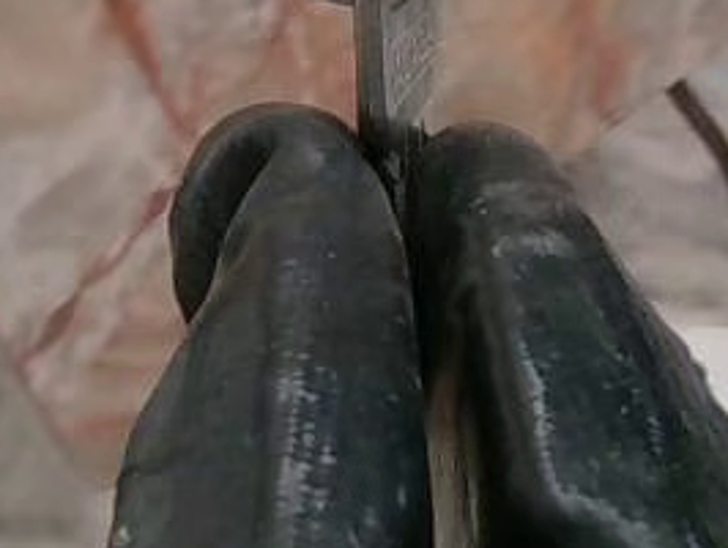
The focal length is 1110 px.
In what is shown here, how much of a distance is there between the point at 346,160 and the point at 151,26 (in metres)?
0.540

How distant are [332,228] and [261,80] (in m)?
0.605

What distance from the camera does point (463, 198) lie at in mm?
82

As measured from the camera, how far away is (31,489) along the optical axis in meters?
1.043

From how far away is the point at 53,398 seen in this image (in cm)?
68.1

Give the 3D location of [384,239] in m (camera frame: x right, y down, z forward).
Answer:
(0.001, -0.002, 0.074)

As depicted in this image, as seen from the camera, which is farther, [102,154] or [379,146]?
[102,154]

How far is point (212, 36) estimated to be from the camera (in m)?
0.627

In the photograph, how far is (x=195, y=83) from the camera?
2.081 feet

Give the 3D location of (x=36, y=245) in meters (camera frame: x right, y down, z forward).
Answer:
(-0.186, -0.017, 0.620)

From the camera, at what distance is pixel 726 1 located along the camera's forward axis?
95.3 cm

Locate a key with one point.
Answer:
(398, 39)

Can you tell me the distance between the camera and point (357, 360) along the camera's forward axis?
62mm

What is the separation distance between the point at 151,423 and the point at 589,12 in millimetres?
822

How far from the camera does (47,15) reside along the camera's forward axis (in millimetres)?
555
